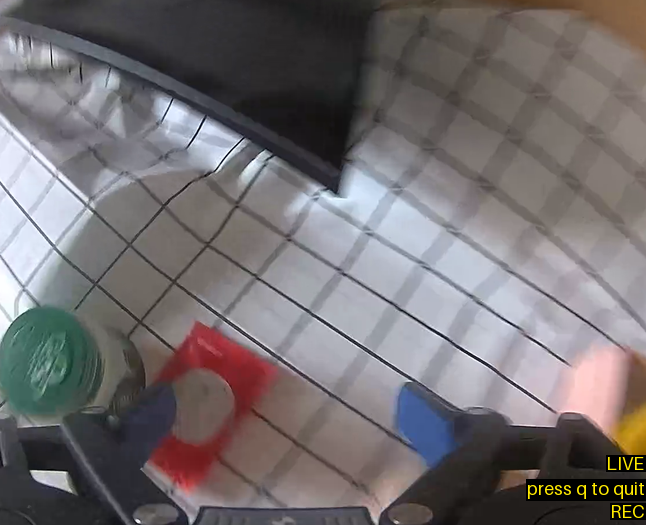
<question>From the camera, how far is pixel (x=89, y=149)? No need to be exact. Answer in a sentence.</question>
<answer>The camera's distance to pixel (x=89, y=149) comes out to 29 cm.</answer>
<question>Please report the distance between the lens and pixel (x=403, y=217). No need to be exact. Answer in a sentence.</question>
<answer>The photo places pixel (x=403, y=217) at a depth of 27 cm.</answer>
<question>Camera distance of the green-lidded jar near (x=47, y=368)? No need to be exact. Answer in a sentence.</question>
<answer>The estimated depth of the green-lidded jar near (x=47, y=368) from the camera is 18 cm.</answer>
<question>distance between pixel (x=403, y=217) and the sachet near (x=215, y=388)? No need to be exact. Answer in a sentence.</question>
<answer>Pixel (x=403, y=217) and the sachet near (x=215, y=388) are 16 cm apart.</answer>
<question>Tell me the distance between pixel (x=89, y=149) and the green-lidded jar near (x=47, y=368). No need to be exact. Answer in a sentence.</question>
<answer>The actual distance between pixel (x=89, y=149) and the green-lidded jar near (x=47, y=368) is close to 19 cm.</answer>
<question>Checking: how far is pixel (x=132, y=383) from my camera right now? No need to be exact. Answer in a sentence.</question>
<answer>The range from the camera to pixel (x=132, y=383) is 24 cm.</answer>
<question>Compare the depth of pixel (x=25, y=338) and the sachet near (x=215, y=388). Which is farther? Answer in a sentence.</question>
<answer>Of pixel (x=25, y=338) and the sachet near (x=215, y=388), the camera is farther from the sachet near (x=215, y=388).</answer>
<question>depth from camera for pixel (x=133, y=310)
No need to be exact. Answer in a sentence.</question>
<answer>From the look of it, pixel (x=133, y=310) is 27 cm from the camera.</answer>
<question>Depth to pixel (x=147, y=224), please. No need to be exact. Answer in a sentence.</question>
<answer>The z-distance from the camera to pixel (x=147, y=224) is 30 cm.</answer>
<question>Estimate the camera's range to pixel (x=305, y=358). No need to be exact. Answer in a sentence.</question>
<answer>The depth of pixel (x=305, y=358) is 27 cm.</answer>
